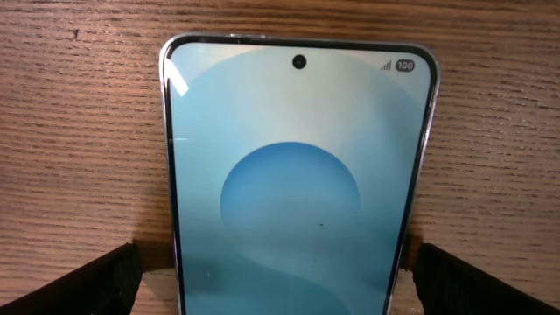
(1) is the camera less than 4cm away from the phone at pixel (297,175)
Reply YES or NO.
Solution: NO.
(2) Tell me how far into the scene point (339,19) sits, measured from the camera.
Solution: 7.7cm.
(3) How far apart, point to point, are point (360,88) and the phone at pixel (297,175)?
Solution: 3.0cm.
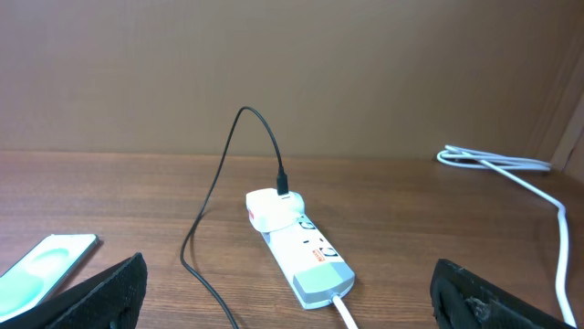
(4) is the camera less than 31cm away from point (321,155)
Reply YES or NO.
Solution: NO.
(5) Tell me how far into the scene point (448,18) sits, measured from the camera.
Solution: 53.0cm.
(6) How far apart, point to point, are point (321,155) and point (537,155)?
Solution: 47.1cm.
